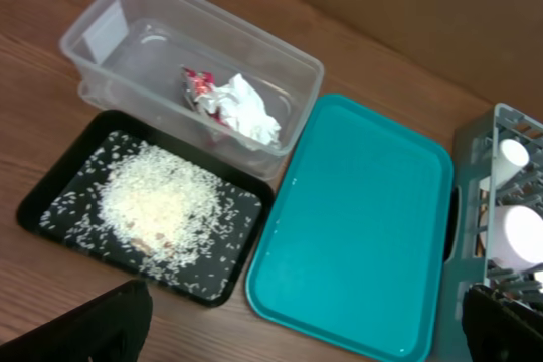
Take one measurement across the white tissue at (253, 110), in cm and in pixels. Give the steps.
Real size ~ 12.3 cm
Opposite edges: (212, 88), (279, 125)
Size in the image = sqrt((279 - 212)**2 + (125 - 88)**2) = 77 px
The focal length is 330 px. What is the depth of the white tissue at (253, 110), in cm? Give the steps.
Depth = focal length * real size / size in the image = 330 * 12.3 / 77 = 52.7 cm
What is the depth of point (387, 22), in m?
0.685
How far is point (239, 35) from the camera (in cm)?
51.6
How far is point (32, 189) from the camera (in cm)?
39.4
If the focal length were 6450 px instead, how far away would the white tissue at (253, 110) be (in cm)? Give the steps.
Depth = focal length * real size / size in the image = 6450 * 12.3 / 77 = 1030.3 cm
